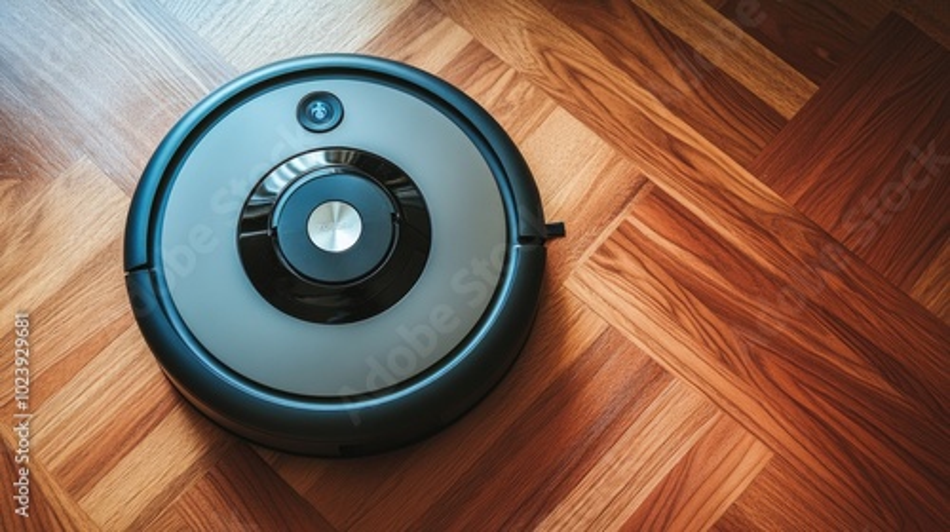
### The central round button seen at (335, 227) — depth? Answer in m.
1.19 meters.

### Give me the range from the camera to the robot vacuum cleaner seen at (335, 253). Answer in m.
About 1.19 meters.

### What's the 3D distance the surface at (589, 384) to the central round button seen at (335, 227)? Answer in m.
approx 0.25 meters

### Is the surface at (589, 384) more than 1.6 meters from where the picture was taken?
No.

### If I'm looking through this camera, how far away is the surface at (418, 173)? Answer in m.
I'd estimate 1.23 meters.

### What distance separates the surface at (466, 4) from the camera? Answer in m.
About 1.34 meters from the camera.

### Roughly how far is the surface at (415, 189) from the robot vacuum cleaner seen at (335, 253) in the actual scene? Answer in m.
0.09 meters

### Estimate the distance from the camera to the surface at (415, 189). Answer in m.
1.22 meters, roughly.

